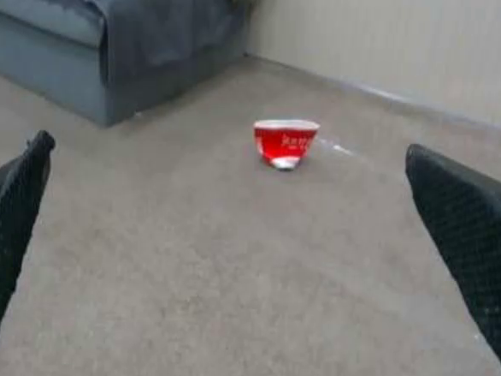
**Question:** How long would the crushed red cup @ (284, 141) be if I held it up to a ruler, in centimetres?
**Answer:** 13.0 cm

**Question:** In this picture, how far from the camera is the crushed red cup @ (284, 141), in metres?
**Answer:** 1.004 m

